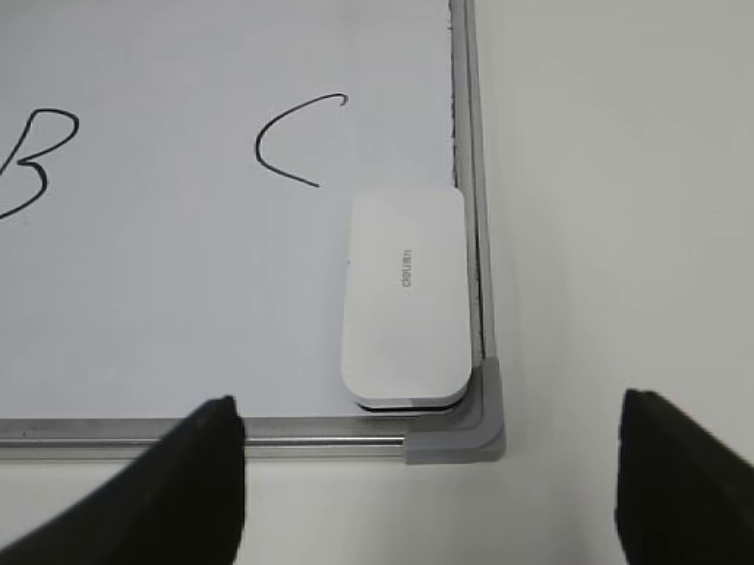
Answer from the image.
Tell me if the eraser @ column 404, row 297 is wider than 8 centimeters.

No

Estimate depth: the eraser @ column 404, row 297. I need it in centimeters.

About 34.6 centimeters

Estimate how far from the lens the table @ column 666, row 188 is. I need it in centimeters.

About 42.8 centimeters

